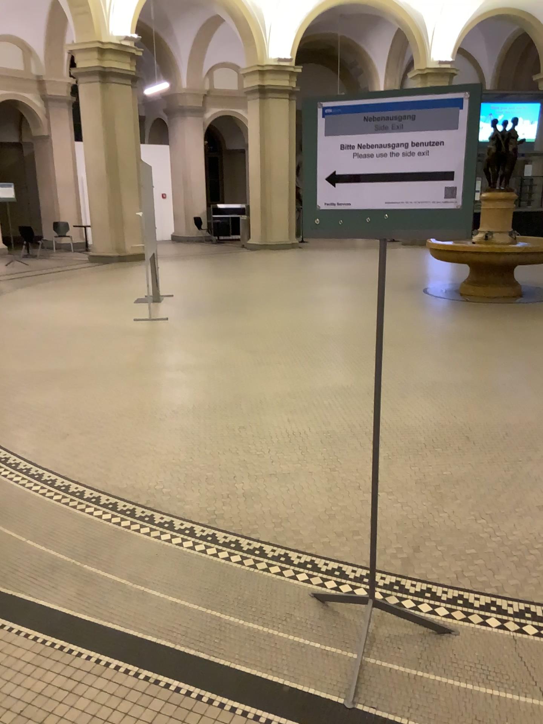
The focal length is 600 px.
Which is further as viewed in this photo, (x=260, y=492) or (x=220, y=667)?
(x=260, y=492)

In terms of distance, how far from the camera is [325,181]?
1.78 metres

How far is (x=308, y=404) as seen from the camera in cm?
443

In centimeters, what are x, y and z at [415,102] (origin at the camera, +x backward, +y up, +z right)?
(-165, 69, 40)

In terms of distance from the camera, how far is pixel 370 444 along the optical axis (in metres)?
2.39

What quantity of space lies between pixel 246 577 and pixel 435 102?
1901 millimetres

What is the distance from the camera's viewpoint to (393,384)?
4.87 metres

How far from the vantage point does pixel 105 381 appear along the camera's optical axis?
4980 millimetres

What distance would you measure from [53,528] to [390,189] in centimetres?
222

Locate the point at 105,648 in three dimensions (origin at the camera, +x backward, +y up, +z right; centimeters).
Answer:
(-210, -102, -58)

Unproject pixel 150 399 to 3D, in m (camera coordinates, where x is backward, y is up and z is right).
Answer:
(-4.59, -0.34, -0.92)

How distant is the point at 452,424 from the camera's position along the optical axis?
4.09 m

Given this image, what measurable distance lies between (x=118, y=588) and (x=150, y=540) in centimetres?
36

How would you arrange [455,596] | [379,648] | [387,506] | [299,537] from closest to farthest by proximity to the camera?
[379,648]
[455,596]
[299,537]
[387,506]

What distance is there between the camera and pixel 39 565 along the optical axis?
259 cm

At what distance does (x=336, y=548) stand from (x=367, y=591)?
1.36ft

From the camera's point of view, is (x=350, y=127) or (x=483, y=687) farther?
(x=483, y=687)

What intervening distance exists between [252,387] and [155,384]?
79cm

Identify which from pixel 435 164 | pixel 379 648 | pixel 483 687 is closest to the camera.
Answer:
pixel 435 164

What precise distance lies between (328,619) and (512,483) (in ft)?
5.02

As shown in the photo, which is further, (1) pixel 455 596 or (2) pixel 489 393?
(2) pixel 489 393

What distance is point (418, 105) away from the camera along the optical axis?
1.65 meters

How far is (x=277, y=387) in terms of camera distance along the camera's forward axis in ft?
15.7
